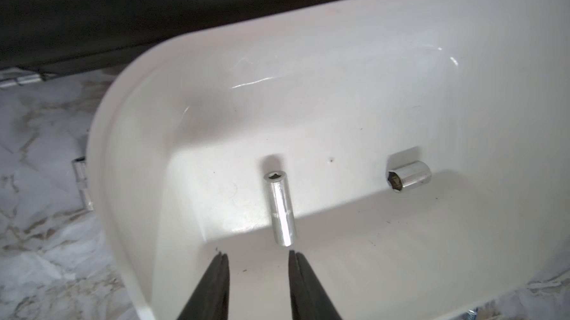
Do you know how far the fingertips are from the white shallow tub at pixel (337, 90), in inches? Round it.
4 in

